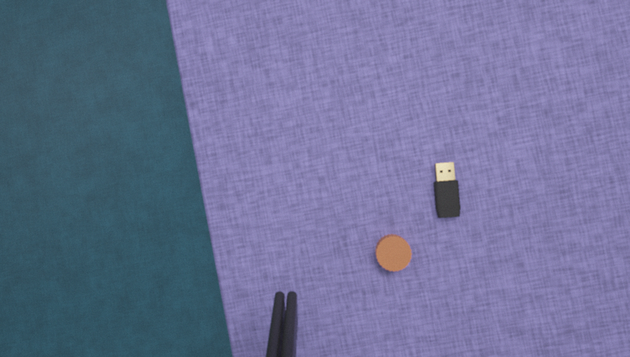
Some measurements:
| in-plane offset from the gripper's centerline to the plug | right: 0.10 m, up: 0.01 m |
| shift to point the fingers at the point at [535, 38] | right: 0.16 m, up: 0.11 m |
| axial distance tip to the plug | 0.11 m |
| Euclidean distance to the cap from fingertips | 0.11 m |
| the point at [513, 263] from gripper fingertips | 0.17 m |
